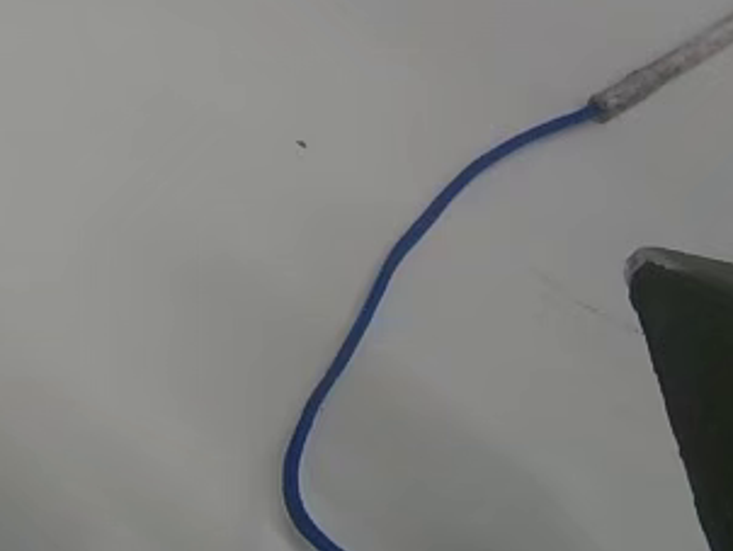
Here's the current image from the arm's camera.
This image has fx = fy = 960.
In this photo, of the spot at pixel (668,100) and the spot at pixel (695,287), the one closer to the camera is the spot at pixel (695,287).
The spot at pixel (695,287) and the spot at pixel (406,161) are 10.7 cm apart.
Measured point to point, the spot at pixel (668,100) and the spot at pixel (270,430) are 10.5 cm apart.
